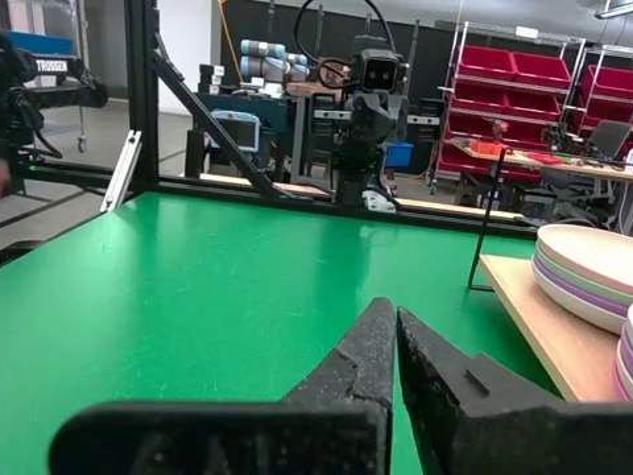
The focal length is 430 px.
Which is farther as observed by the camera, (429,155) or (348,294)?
(429,155)

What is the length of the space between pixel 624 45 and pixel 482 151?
84.73 inches

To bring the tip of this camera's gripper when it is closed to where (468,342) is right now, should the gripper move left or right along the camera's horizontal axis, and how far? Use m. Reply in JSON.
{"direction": "right", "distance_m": 0.131}

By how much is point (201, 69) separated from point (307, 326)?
2501mm

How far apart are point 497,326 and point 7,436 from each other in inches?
16.45

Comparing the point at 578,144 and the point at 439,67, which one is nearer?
the point at 578,144

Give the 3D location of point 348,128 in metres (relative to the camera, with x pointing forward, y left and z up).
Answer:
(0.563, -0.043, 0.143)

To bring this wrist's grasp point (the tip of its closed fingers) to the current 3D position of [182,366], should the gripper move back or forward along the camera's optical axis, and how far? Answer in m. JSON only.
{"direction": "forward", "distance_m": 0.230}

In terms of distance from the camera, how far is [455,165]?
328.9 cm

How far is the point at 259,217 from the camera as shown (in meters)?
0.69

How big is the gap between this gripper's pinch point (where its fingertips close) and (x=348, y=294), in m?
0.37

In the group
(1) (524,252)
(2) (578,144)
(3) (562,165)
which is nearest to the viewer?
(1) (524,252)

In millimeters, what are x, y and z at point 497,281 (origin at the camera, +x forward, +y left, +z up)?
(437, -191, -46)

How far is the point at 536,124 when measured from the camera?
3372mm

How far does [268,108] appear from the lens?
2.53 meters

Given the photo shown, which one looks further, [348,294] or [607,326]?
[348,294]

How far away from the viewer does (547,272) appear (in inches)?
15.10

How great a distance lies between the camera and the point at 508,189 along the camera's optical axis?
9.125ft

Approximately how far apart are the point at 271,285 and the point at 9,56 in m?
0.58

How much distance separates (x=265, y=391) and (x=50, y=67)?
777 mm

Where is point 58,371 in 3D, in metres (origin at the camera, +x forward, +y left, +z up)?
(0.320, 0.186, -0.097)

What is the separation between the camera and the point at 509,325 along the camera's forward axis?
44.9cm

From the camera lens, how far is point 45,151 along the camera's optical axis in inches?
30.60

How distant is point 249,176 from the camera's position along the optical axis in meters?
0.73

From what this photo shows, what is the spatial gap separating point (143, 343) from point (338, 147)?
45.7cm

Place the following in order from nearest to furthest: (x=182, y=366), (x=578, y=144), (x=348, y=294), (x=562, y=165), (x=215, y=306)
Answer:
(x=182, y=366) < (x=215, y=306) < (x=348, y=294) < (x=562, y=165) < (x=578, y=144)

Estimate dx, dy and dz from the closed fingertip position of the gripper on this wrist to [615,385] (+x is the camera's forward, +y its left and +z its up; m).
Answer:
(0.180, -0.195, -0.087)
